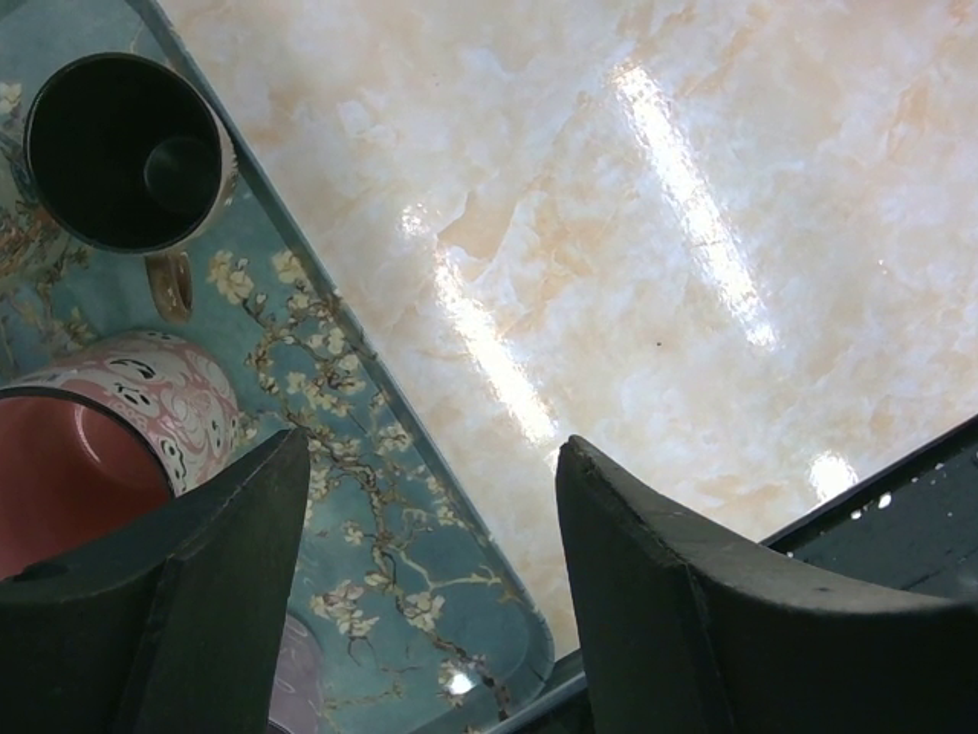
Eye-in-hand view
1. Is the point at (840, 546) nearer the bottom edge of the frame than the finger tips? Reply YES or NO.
YES.
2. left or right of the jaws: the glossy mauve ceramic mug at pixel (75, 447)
Should be left.
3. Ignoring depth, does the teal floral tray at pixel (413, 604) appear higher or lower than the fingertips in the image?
In the image, the teal floral tray at pixel (413, 604) appears lower than the fingertips.
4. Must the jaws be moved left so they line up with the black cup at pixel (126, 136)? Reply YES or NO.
YES
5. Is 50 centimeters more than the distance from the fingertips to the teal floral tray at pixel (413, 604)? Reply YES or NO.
YES
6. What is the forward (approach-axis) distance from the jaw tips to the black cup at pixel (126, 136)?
Close to 16.6 centimeters.
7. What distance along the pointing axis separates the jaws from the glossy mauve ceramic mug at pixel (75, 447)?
It's 9.6 centimeters.
